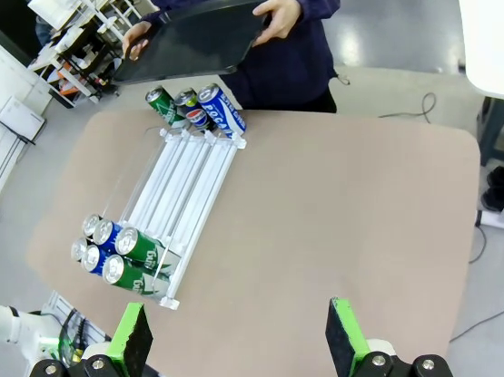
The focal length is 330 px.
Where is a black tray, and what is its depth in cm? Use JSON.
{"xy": [205, 37], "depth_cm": 56.3}
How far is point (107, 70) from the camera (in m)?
2.993
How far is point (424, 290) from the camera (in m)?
0.432
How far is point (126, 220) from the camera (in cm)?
76.7
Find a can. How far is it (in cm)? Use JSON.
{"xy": [218, 105], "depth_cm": 63.8}
